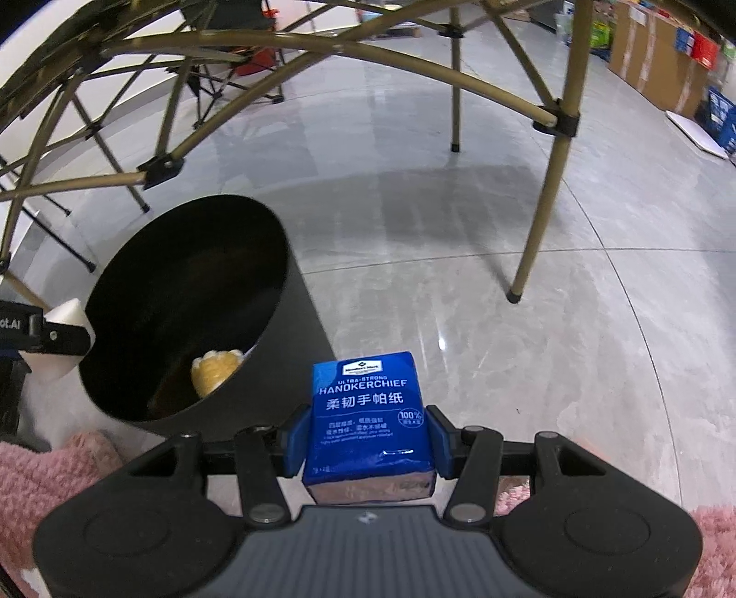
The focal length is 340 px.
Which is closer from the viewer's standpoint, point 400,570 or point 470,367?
point 400,570

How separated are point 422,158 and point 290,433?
73.6cm

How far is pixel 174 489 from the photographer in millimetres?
58

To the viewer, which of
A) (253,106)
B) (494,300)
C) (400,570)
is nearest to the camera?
(400,570)

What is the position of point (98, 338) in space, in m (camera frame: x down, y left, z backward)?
(0.006, 0.254, -0.245)

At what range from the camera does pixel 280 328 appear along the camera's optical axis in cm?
21.6

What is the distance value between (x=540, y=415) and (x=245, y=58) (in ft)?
2.49

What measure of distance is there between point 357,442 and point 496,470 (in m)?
0.06

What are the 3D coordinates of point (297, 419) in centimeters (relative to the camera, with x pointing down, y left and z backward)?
(3.2, 2.7, -12.0)

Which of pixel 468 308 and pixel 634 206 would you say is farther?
pixel 634 206

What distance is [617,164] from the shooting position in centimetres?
65.8

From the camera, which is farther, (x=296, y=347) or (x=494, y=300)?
(x=494, y=300)

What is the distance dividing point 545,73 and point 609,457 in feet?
4.78

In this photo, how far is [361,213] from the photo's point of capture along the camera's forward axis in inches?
24.40

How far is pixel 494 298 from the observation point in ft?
1.66

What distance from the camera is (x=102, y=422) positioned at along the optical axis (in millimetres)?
473

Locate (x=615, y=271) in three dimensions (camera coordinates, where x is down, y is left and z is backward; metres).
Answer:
(-0.114, -0.456, -0.509)

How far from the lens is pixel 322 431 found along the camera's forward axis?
4.96 inches

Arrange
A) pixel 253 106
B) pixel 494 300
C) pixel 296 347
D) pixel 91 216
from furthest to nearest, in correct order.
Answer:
pixel 253 106 > pixel 91 216 > pixel 494 300 > pixel 296 347

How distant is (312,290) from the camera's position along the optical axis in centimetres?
54.7

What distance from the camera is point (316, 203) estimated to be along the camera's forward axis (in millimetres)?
647

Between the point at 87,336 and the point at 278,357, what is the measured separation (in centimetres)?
13.5

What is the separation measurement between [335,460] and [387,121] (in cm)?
91.2
